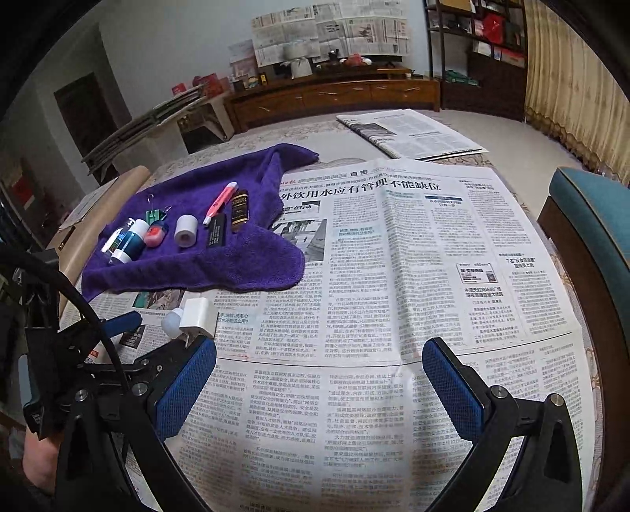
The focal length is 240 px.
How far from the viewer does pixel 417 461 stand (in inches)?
4.21

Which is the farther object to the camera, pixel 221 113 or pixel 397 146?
pixel 221 113

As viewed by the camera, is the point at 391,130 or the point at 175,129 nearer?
the point at 391,130

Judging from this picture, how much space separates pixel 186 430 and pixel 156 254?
23.3cm

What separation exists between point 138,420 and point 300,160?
35.8 cm

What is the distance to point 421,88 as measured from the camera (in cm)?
144.0

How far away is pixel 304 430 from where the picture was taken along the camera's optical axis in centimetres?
13.6

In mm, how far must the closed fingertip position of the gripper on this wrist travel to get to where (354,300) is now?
70

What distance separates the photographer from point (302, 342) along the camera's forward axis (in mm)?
178

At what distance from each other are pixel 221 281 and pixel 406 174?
0.252 metres

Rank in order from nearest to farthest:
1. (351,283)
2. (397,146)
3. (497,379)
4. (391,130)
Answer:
1. (497,379)
2. (351,283)
3. (397,146)
4. (391,130)

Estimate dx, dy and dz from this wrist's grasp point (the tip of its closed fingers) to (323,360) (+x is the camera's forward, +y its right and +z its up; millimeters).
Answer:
(37, 2, -29)

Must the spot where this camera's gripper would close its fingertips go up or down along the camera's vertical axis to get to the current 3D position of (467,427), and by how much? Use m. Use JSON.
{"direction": "down", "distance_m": 0.018}

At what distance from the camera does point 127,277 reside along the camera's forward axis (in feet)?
0.759

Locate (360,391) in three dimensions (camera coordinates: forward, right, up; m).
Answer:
(0.147, 0.028, -0.082)

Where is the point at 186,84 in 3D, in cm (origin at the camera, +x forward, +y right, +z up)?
(165.4, -134.9, 188.5)

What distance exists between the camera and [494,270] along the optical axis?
0.588ft

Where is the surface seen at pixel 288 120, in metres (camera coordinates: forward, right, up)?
(1.783, -0.266, 1.269)

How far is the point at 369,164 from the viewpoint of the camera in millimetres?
307

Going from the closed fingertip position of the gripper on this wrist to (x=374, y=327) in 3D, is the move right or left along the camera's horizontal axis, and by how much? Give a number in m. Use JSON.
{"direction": "right", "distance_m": 0.040}

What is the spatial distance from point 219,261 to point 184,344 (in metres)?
0.080

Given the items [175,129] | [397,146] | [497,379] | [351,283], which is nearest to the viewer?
[497,379]

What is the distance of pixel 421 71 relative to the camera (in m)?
1.543

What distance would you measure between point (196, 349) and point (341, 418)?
104 mm

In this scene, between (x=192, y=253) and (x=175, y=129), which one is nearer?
(x=192, y=253)

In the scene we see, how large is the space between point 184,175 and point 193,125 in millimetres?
1983

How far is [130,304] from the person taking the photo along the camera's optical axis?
0.234 metres
